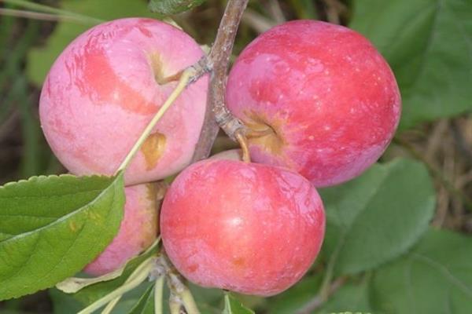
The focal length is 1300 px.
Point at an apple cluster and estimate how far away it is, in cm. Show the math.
Pixel: (222, 194)
Opposite edges: (46, 134), (382, 150)
Size in pixels = sqrt((382 - 46)^2 + (150 - 134)^2) = 336 px
Actual size: about 10.8 cm
Distance = focal length * actual size / size in pixels = 1300 * 10.8 / 336 = 41.8 cm
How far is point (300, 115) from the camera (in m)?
0.42
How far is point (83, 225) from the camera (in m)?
0.42
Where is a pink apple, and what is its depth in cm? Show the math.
Pixel: (315, 100)
Opposite edges: (242, 52), (385, 146)
Size in pixels = sqrt((385 - 242)^2 + (146 - 52)^2) = 171 px
Actual size: about 5.5 cm
Distance = focal length * actual size / size in pixels = 1300 * 5.5 / 171 = 41.8 cm
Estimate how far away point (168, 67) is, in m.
0.44
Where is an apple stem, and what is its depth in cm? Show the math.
Pixel: (157, 117)
Opposite edges: (116, 174), (192, 68)
Size in pixels = sqrt((192 - 116)^2 + (174 - 68)^2) = 130 px
Actual size: about 4.1 cm
Distance = focal length * actual size / size in pixels = 1300 * 4.1 / 130 = 41.0 cm
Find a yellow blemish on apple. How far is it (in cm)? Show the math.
Pixel: (153, 149)
Opposite edges: (148, 169), (158, 132)
Size in pixels = sqrt((158 - 148)^2 + (169 - 132)^2) = 38 px
Actual size: about 1.3 cm
Distance = focal length * actual size / size in pixels = 1300 * 1.3 / 38 = 44.5 cm
